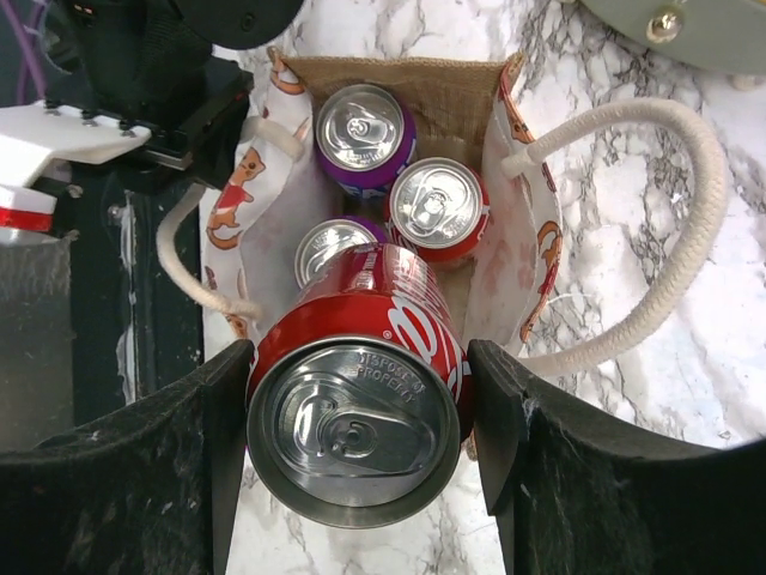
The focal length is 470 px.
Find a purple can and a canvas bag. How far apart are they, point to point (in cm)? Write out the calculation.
Purple can: pixel (365, 131), depth ≈ 28.2 cm
Canvas bag: pixel (278, 197), depth ≈ 28.4 cm
Offset in the image plane ≈ 6.6 cm
Depth offset = 28.4 − 28.2 = 0.2 cm
Total distance = √(offset in the image plane² + depth offset²) = √(6.6² + 0.2²) = 6.6 cm
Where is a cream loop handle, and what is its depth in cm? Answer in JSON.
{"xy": [703, 222], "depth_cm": 14.3}
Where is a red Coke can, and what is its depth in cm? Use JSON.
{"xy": [360, 392], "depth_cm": 11.3}
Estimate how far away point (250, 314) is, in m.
0.263
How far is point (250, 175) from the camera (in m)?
0.269
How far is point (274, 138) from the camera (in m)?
0.266
